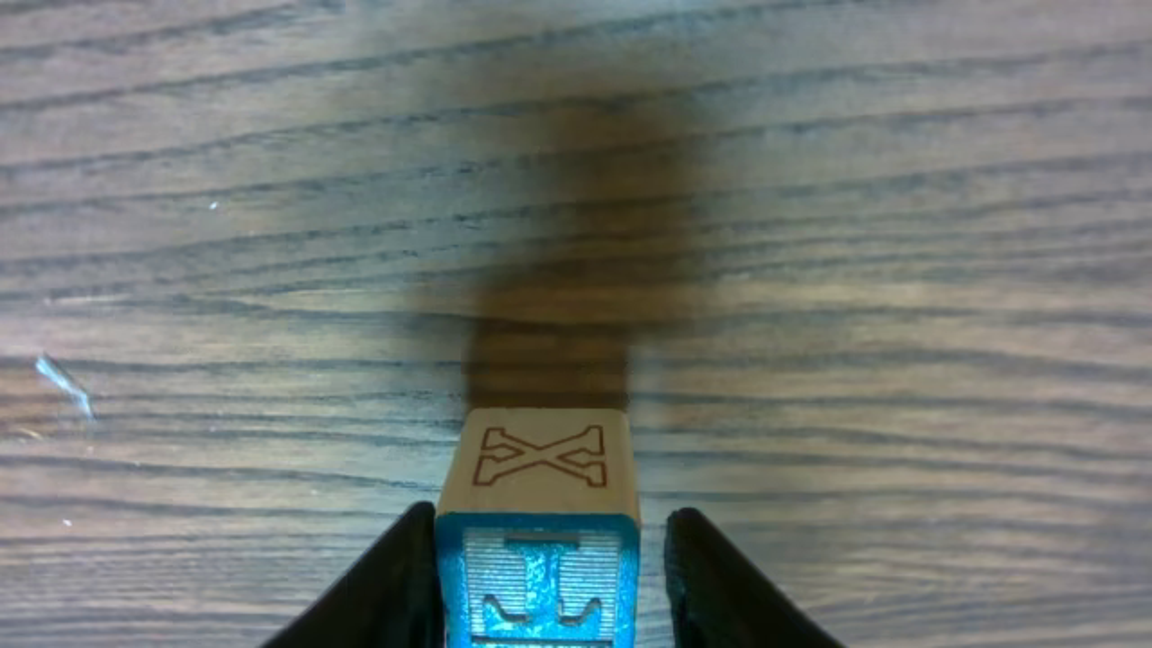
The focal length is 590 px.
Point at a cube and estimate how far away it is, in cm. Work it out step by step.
Position in the image: (537, 519)
Opposite edges: (436, 528), (638, 528)
Size in pixels = 638 − 436 = 202 px
Real size ≈ 2.9 cm
Distance = focal length × real size ÷ size in pixels = 590 × 2.9 ÷ 202 = 8.5 cm
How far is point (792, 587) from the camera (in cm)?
12.4
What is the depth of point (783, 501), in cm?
11.6
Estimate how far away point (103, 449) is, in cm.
11.4
